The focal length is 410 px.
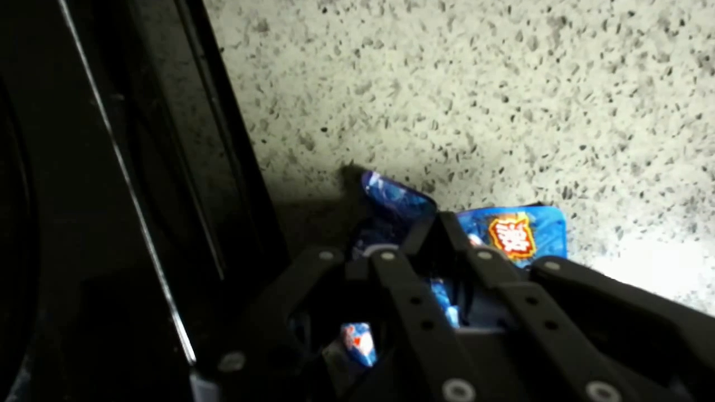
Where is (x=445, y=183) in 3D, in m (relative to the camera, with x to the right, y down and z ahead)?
(0.037, -0.008, 0.177)

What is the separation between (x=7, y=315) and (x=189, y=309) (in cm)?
6.0

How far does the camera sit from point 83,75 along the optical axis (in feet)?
0.396

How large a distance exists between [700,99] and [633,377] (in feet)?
0.485

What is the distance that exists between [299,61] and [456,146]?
0.249 feet

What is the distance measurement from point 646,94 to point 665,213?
0.052 m

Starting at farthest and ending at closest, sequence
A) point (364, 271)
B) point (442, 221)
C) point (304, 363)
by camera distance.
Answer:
point (442, 221), point (364, 271), point (304, 363)

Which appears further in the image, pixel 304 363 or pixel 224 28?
pixel 224 28

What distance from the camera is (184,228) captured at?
0.121m

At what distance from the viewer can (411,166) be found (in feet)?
0.579

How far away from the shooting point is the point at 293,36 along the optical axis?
173 mm

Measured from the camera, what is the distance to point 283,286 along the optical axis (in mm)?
111

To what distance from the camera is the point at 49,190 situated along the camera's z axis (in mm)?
126

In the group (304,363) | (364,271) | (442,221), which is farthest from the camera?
(442,221)

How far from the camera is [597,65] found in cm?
17.1

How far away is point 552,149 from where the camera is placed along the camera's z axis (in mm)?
175

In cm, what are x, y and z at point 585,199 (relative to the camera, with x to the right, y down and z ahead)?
(9.7, -0.1, 17.6)

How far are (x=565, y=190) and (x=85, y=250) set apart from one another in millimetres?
181

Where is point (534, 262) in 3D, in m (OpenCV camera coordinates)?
(0.054, 0.019, 0.126)

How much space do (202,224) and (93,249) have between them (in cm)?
3.7

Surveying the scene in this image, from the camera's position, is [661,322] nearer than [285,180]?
Yes

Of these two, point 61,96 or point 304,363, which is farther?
point 61,96

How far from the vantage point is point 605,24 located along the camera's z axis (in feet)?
0.557
